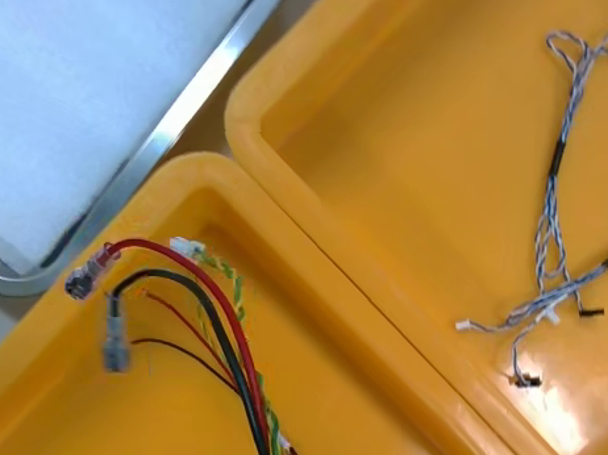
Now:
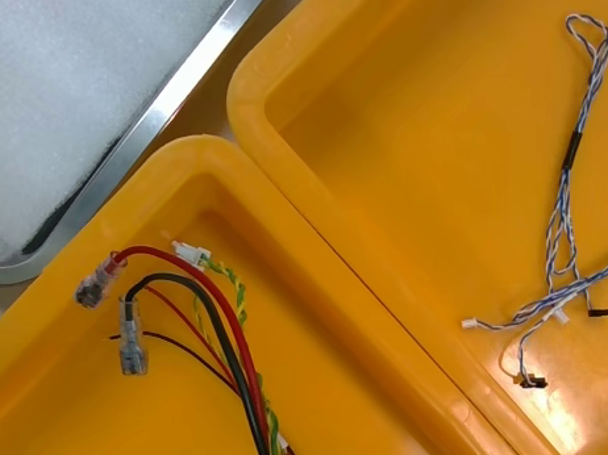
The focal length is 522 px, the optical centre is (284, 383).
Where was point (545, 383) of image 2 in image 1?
[540, 382]
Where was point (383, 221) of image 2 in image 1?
[378, 230]
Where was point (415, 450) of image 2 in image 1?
[414, 449]
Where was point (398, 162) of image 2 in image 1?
[390, 174]
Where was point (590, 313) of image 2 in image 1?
[581, 314]
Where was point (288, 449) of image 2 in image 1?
[291, 449]
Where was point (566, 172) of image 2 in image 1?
[552, 180]
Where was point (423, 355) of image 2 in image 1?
[415, 353]
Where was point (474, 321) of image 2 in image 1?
[467, 323]
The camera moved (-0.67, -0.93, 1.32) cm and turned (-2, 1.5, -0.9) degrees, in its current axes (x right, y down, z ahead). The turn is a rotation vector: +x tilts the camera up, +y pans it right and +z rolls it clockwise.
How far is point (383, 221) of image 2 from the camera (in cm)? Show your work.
In image 1: (378, 230)
Lens distortion: small
Without the rotation = (378, 230) rotated by (2, -1.5, 0.9) degrees = (367, 212)
Shift in x = 367 − 383 = -16 px
Pixels from centre = 367 − 284 = 83 px
Depth = (focal length × move right − pixels from centre × move ahead) / shift = (522 × (-0.67) − 83 × 1.32) / (-16) = (-349.74 − 109.56) / (-16) = -459.3 / (-16) = 28.7 cm
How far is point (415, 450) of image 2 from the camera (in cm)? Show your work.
In image 1: (414, 449)
Lens distortion: small
Without the rotation = (414, 449) rotated by (2, -1.5, 0.9) degrees = (398, 432)
Shift in y = 432 − 450 = -18 px
Pixels from centre = 432 − 383 = 49 px
Depth = (focal length × move down − pixels from centre × move ahead) / shift = (522 × (-0.93) − 49 × 1.32) / (-18) = (-485.46 − 64.68) / (-18) = -550.14 / (-18) = 30.6 cm
